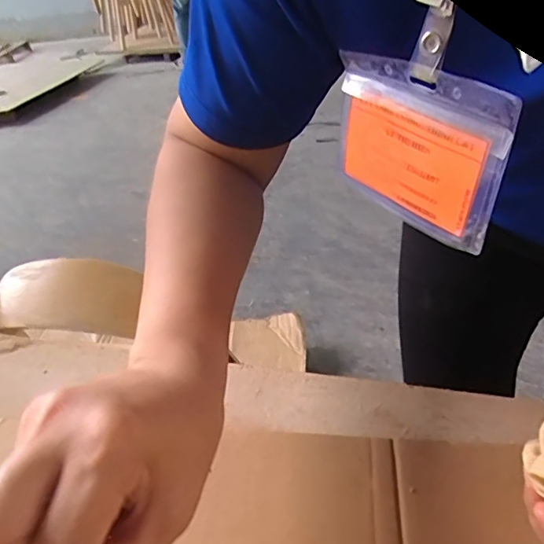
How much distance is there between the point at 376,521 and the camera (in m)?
0.310

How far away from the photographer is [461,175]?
0.238 m

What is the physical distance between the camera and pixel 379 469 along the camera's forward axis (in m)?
0.340

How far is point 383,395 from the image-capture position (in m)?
0.404

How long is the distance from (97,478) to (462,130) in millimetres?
214

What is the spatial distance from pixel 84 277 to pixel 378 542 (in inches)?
38.94

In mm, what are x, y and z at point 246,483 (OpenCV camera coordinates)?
(-17, 142, 332)

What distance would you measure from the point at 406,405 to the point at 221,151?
0.815ft

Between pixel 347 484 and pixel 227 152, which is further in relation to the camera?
pixel 227 152

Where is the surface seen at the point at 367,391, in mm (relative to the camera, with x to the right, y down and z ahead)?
(79, 99, 408)

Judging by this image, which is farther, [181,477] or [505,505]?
[505,505]

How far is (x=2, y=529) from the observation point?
0.584 ft

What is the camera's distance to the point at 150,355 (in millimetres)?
272

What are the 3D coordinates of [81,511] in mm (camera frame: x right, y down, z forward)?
(-71, 89, 184)

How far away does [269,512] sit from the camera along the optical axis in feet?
1.044

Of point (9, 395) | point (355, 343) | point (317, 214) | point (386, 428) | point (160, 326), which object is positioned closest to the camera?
point (160, 326)

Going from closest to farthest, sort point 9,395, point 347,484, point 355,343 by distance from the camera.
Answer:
1. point 347,484
2. point 9,395
3. point 355,343

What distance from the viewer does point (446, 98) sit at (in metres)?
0.228

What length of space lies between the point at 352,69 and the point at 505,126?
8.7 cm

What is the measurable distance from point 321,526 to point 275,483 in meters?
0.041

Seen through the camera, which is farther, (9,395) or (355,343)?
(355,343)

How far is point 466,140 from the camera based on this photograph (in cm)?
22.8

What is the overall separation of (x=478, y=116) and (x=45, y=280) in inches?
42.86
